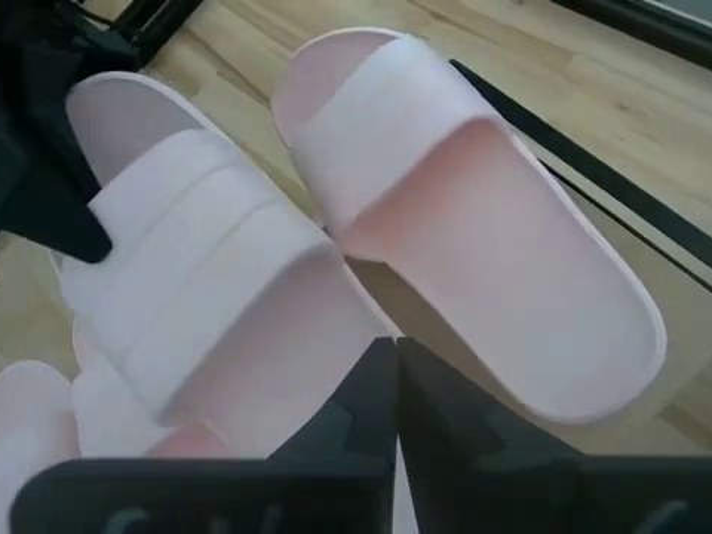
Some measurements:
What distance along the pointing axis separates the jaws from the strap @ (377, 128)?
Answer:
14.9 centimetres
